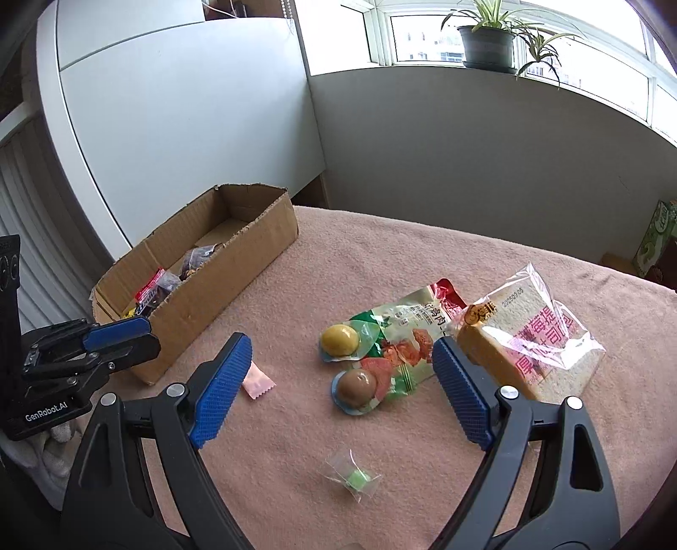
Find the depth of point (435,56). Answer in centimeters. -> The camera is 93.8 centimeters from point (435,56).
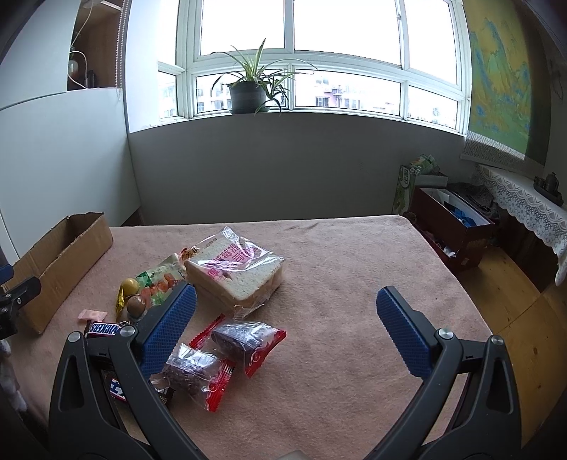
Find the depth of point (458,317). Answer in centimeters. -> The camera is 18.2 centimeters from point (458,317).
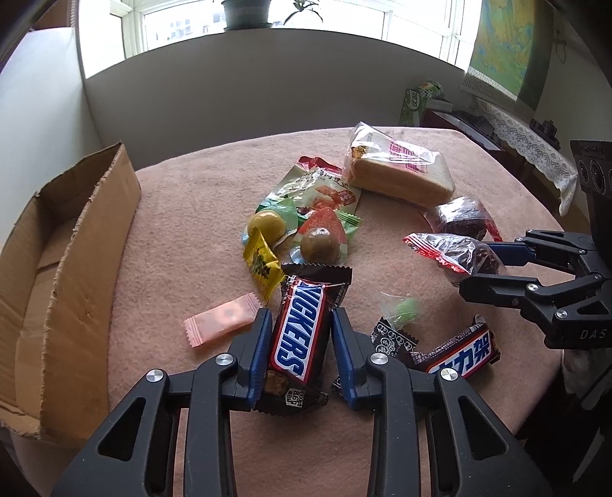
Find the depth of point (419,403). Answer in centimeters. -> The camera is 6.2 centimeters from point (419,403).
